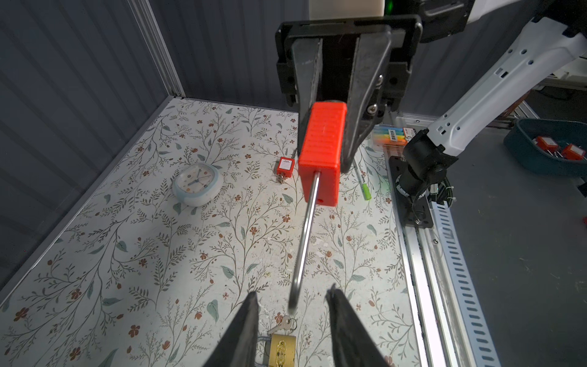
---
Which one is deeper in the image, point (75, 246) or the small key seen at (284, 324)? Point (75, 246).
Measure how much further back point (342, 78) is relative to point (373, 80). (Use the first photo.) ~4.0 cm.
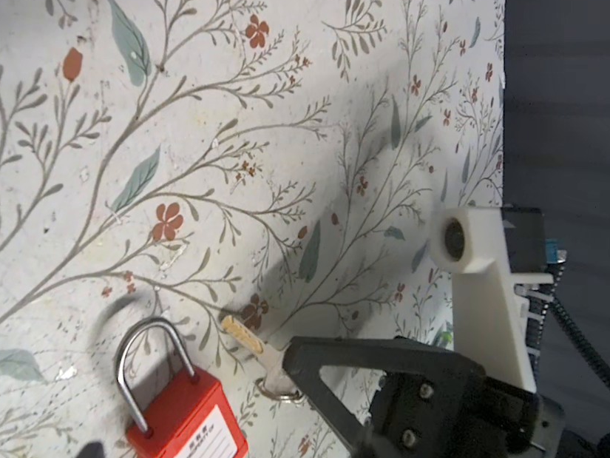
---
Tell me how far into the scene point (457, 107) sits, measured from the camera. ~42.0 cm.
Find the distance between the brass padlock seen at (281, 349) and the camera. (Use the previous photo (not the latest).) ~31.8 cm.
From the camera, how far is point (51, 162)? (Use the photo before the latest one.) ~43.2 cm.
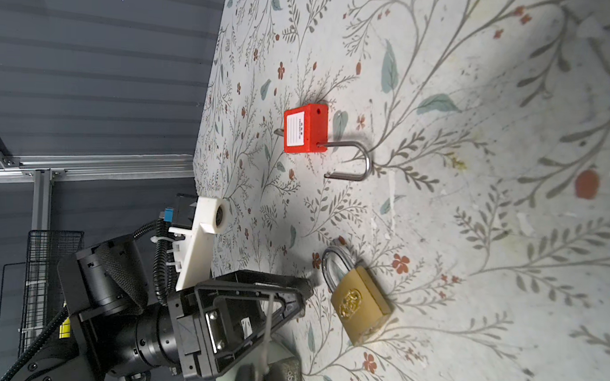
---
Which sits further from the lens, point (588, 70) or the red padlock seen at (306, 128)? The red padlock seen at (306, 128).
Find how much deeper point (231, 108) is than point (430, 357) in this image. ~30.7 cm.
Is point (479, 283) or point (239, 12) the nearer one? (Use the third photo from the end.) Point (479, 283).
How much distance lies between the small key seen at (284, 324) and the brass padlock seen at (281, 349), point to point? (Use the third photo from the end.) ~3.6 cm.
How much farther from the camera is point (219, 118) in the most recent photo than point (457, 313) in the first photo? 19.4 cm.
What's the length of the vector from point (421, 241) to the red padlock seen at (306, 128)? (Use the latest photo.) ~13.0 cm.
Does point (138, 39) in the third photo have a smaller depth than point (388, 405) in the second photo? Nope.
